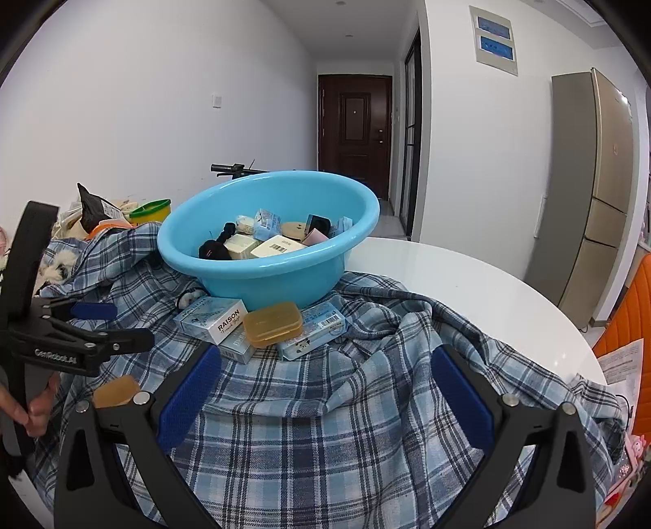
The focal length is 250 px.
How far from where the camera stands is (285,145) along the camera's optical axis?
93.69 inches

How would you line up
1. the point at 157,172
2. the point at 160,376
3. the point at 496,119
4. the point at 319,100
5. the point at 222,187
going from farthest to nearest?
the point at 319,100, the point at 496,119, the point at 157,172, the point at 222,187, the point at 160,376

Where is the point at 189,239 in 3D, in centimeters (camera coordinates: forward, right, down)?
(33.8, -20.3, -5.1)

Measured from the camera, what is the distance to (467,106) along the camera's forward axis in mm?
1087

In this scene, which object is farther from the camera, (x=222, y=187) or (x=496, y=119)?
(x=496, y=119)

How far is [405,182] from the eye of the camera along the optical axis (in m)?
2.85

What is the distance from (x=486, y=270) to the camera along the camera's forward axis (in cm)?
43.5

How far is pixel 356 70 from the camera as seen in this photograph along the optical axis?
3023mm

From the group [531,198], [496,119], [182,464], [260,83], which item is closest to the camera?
[182,464]

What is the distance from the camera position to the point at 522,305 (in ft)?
1.08

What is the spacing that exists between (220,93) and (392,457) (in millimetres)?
1720

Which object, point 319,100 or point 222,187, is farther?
point 319,100

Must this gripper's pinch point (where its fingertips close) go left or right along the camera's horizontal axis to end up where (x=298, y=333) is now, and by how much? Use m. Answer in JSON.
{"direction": "left", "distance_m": 0.027}

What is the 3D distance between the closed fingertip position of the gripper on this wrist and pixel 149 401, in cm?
9.2

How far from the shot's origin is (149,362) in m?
0.22

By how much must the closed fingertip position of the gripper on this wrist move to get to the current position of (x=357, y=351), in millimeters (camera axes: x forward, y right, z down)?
(127, 34, 48)

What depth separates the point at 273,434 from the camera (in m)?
0.17

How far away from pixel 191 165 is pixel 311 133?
2.75 m

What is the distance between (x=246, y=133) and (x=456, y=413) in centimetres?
194.3

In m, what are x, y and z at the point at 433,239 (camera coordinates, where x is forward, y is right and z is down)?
(1.579, 0.745, -0.230)

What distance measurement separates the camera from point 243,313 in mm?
266

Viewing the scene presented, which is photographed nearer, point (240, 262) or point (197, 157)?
point (240, 262)

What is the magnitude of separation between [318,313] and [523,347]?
0.934 ft

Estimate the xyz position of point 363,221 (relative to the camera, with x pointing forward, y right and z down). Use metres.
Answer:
(0.266, 0.042, -0.056)

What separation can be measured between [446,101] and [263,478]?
172.4 centimetres

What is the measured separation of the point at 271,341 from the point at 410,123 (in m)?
2.92

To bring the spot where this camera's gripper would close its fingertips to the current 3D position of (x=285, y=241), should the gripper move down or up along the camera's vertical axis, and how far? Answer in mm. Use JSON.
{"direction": "up", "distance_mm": 80}
